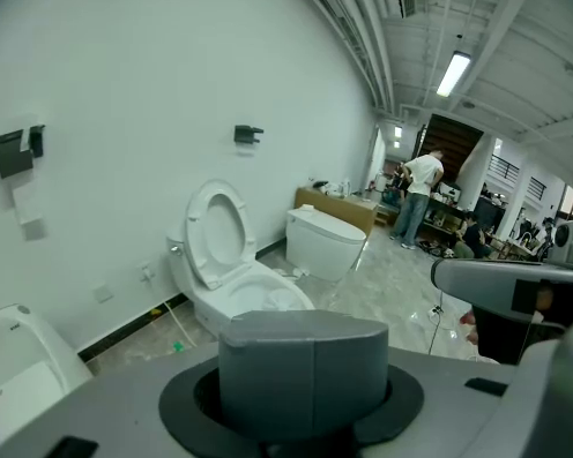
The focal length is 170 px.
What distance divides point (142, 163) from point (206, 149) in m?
0.355

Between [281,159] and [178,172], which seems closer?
[178,172]

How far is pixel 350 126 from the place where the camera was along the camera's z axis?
269.9cm

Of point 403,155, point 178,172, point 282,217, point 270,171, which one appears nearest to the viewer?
point 178,172

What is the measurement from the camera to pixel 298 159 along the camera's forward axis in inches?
68.47

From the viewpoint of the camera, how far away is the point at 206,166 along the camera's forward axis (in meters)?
0.950

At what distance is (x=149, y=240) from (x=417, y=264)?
2.866 metres

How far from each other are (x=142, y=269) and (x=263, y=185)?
1.050 metres

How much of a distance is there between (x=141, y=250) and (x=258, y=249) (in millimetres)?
1017

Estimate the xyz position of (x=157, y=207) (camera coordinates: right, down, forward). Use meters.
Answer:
(-0.648, -0.125, 0.775)

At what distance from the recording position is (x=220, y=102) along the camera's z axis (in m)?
0.865

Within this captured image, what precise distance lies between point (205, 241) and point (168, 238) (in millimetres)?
184

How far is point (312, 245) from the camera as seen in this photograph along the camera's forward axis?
1.458 meters

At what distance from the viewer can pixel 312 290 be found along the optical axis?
1368mm

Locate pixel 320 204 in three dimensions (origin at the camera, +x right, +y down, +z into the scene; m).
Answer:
(0.349, -0.253, 1.787)

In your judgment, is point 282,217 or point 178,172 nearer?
point 178,172

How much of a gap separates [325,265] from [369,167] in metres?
4.118

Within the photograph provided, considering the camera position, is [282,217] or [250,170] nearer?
[250,170]

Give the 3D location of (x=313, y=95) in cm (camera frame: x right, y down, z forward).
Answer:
(26.4, -136.1, 156.0)

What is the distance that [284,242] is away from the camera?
202.4 centimetres

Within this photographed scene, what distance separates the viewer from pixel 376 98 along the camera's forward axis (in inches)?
115.63

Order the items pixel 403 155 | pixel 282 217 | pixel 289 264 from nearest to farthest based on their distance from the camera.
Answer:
pixel 289 264 → pixel 282 217 → pixel 403 155

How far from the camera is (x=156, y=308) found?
868 millimetres
